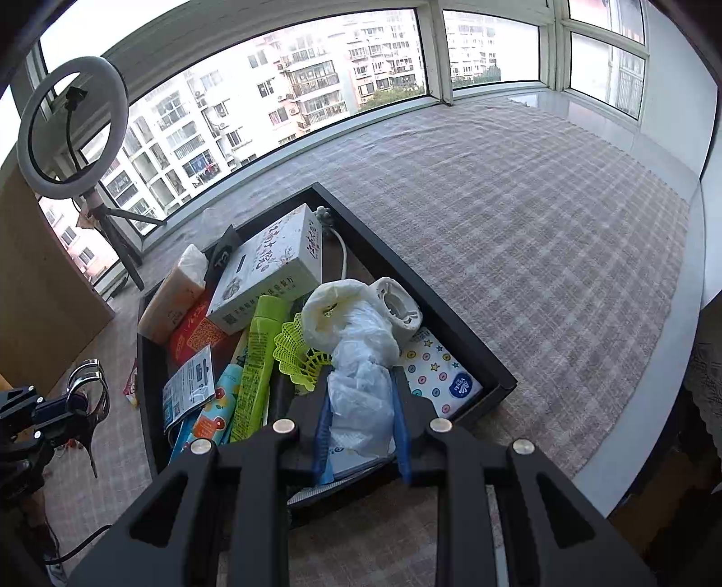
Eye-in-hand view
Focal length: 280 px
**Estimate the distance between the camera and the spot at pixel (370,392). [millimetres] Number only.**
103

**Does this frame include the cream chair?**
No

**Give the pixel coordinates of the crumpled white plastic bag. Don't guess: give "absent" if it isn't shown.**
(357,343)

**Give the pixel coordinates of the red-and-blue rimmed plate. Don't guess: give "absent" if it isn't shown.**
absent

